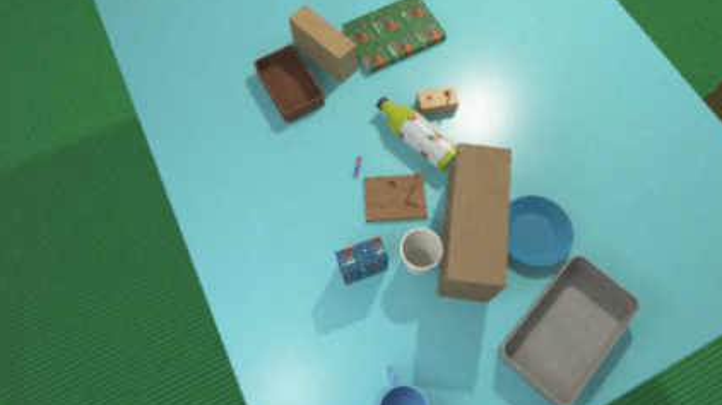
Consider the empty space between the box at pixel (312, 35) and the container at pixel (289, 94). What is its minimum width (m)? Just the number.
0.020

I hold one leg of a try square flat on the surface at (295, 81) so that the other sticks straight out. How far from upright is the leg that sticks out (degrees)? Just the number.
1

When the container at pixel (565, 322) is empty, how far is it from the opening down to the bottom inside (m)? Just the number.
0.052

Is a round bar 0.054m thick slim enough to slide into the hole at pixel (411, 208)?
no

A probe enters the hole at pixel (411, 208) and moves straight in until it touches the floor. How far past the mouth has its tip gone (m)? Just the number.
0.006

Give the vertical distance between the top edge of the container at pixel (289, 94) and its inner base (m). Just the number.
0.037

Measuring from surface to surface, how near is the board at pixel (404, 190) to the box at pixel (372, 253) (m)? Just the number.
0.060

